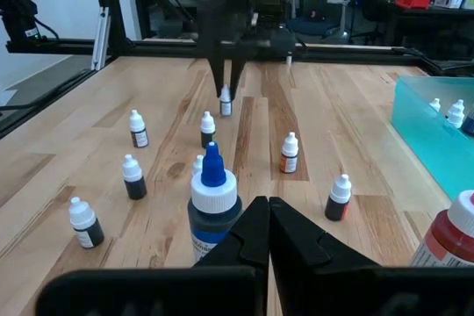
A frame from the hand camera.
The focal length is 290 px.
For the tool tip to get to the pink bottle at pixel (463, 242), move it 4.4 in to the right, 1.7 in down and 1.4 in forward.
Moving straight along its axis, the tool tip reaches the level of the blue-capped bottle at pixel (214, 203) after 2.0 in.
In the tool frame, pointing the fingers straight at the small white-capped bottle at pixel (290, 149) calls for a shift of 1.6 in to the right and 1.8 in down.
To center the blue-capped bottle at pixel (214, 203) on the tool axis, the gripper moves 1.1 in to the left and 1.0 in down.
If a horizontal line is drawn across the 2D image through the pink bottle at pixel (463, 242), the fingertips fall above it.
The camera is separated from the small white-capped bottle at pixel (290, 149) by 12.5 in.
